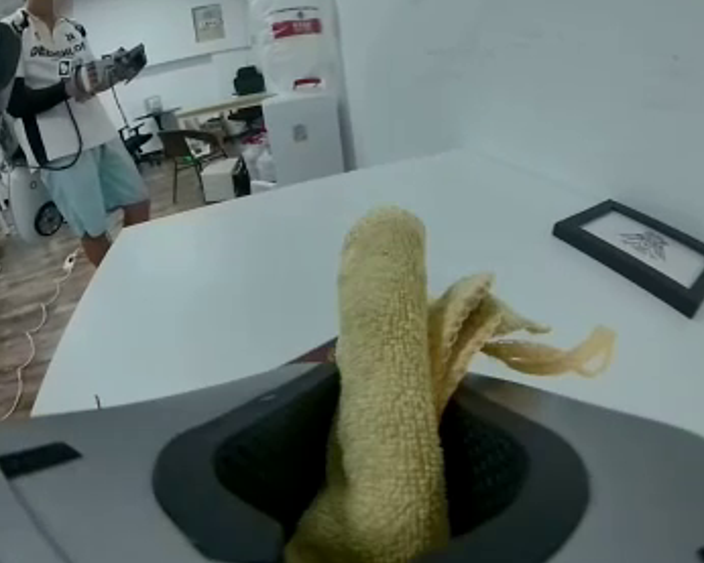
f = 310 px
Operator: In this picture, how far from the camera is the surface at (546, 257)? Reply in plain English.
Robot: From the viewpoint of this photo, the surface at (546, 257) is 10.3 inches away.
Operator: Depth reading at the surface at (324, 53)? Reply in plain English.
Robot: Measured from the camera, the surface at (324, 53) is 38.4 inches away.
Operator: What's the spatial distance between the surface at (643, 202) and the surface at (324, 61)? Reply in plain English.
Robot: The surface at (643, 202) and the surface at (324, 61) sit about 45.7 inches from each other.
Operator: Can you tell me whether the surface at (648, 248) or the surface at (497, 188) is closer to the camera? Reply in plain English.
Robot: Of the surface at (497, 188) and the surface at (648, 248), the one nearer the lens is the surface at (648, 248).
